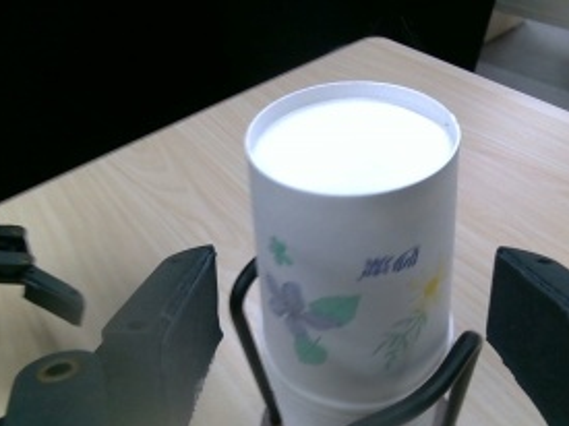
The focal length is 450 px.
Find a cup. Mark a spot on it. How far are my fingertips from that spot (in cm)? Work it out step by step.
Where the fingertips would meet: at (349, 273), depth ≈ 11.2 cm
Cup: at (352, 143), depth ≈ 11.5 cm
Ahead = object depth − fingertip depth = 11.5 − 11.2 = 0.3 cm
Right of the fingertips ≈ 0.1 cm
Down from the fingertips ≈ -3.3 cm
Distance = √(ahead² + right² + down²) = √(0.3² + 0.1² + (-3.3)²) = 3.3 cm
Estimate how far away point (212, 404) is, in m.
0.274
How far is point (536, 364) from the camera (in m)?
0.085
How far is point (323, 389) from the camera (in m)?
0.144
